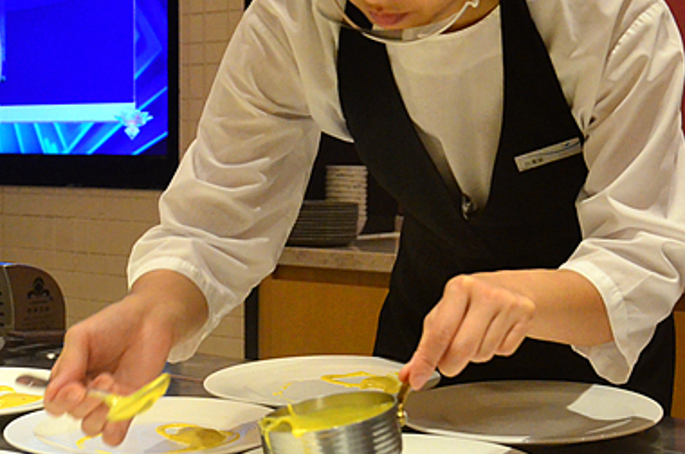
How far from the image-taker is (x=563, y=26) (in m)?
1.35

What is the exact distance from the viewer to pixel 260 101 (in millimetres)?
1521

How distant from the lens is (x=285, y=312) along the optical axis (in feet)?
10.7

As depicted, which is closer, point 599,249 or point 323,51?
point 599,249

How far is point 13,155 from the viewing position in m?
4.35

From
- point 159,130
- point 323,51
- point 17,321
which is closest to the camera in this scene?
point 323,51

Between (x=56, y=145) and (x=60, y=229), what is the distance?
31 cm

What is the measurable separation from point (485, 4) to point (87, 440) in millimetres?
711

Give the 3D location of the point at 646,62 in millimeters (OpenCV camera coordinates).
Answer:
(351, -190, 1275)

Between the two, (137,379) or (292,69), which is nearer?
(137,379)

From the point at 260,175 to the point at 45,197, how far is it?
2.91 m

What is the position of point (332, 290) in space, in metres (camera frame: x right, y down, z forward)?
(-0.03, 0.17, 3.10)

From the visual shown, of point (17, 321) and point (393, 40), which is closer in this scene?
point (393, 40)

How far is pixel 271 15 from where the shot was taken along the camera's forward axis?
1.50m

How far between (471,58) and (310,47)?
0.70ft

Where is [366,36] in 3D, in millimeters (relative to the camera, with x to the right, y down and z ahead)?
(29, -228, 1336)

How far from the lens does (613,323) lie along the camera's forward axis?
3.84 ft

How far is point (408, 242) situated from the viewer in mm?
1769

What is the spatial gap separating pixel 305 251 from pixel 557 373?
1605mm

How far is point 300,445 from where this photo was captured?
913 mm

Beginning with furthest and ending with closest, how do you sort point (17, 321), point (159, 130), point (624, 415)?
point (159, 130), point (17, 321), point (624, 415)

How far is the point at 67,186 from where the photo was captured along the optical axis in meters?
4.14

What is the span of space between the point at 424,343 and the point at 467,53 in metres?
0.56
